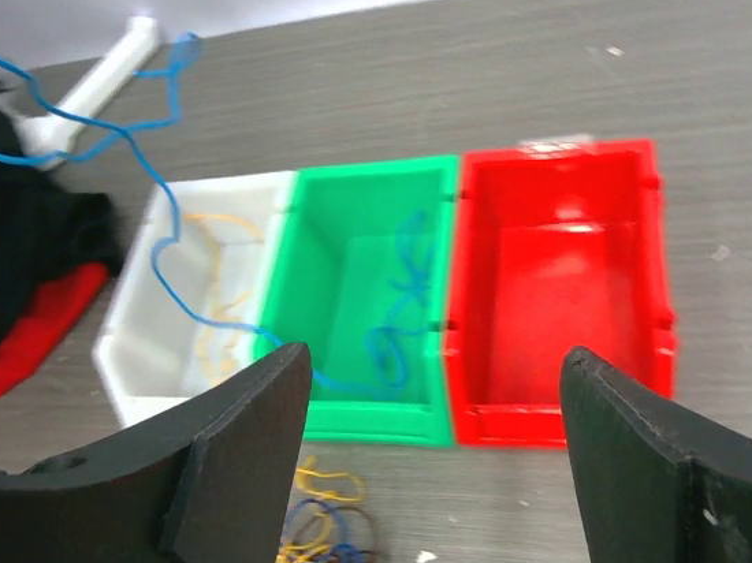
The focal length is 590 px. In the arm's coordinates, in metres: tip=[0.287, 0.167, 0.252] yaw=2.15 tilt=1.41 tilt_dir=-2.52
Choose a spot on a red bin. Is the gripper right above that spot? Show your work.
Red bin: pixel (559, 265)
Going straight down, the gripper lands at: (549, 514)
Offset right in the picture ≈ 0.024 m
Offset up in the picture ≈ 0.165 m
Picture right, in the arm's axes = (cos(yaw), sin(yaw)) = (cos(2.15), sin(2.15)) = (-0.547, 0.837)
Picture up, in the arm's axes = (-sin(yaw), cos(yaw)) = (-0.837, -0.547)
Move = offset right × picture right + offset up × picture up = 0.024 × (-0.547, 0.837) + 0.165 × (-0.837, -0.547) = (-0.151, -0.070) m
Target = tip + move = (0.287, 0.167) + (-0.151, -0.070) = (0.136, 0.097) m
Distance to move = √((-0.151)² + (-0.070)²) = 0.166 m
Lined up (within 0.02 m)? 0.166 ≥ 0.02, so no
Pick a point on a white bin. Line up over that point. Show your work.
White bin: pixel (166, 355)
Going straight down, the gripper lands at: (549, 514)
Offset right in the picture ≈ -0.271 m
Offset up in the picture ≈ 0.120 m
Picture right, in the arm's axes = (cos(yaw), sin(yaw)) = (cos(2.15), sin(2.15)) = (-0.547, 0.837)
Picture up, in the arm's axes = (-sin(yaw), cos(yaw)) = (-0.837, -0.547)
Move = offset right × picture right + offset up × picture up = -0.271 × (-0.547, 0.837) + 0.120 × (-0.837, -0.547) = (0.048, -0.292) m
Target = tip + move = (0.287, 0.167) + (0.048, -0.292) = (0.335, -0.125) m
Distance to move = √(0.048² + (-0.292)²) = 0.296 m
Lined up to begin with (within 0.02 m)? 0.296 ≥ 0.02, so no
